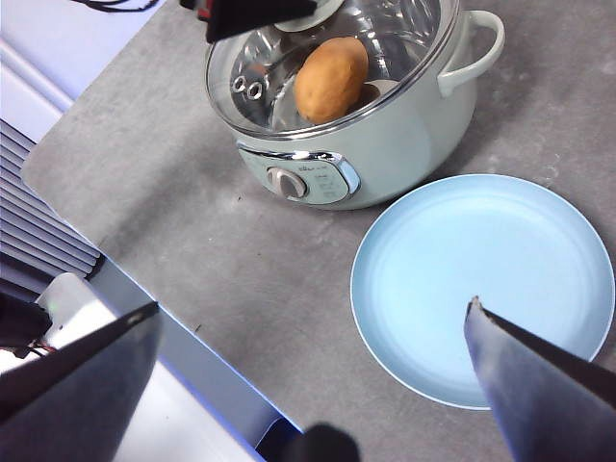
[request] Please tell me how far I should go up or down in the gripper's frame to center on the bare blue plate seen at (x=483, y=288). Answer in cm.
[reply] 10.6 cm down
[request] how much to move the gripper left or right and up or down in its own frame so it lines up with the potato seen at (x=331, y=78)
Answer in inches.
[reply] 0.6 in right; 2.2 in up
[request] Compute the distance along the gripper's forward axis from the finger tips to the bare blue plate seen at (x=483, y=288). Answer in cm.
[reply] 20.8 cm
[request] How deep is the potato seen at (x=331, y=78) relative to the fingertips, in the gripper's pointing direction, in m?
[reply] 0.326 m
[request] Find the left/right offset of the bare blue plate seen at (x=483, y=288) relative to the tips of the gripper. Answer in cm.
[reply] 14.2 cm right
